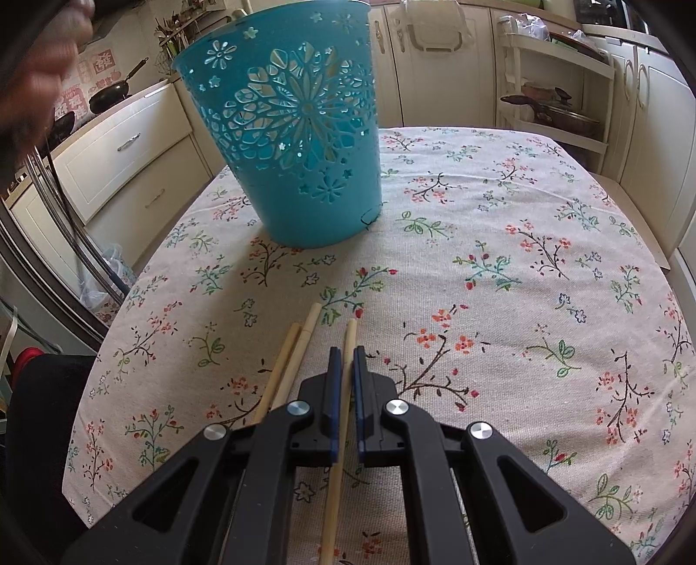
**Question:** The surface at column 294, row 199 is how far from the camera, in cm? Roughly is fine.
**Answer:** ~16 centimetres

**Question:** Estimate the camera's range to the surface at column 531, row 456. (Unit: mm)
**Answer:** ~80 millimetres

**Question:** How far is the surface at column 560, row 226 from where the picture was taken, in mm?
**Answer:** ~160 millimetres

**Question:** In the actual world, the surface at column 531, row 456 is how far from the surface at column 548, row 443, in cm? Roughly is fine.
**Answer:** ~1 centimetre

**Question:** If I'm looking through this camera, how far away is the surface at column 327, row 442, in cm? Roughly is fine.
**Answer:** ~7 centimetres

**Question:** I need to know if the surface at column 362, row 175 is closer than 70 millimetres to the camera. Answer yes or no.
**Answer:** no

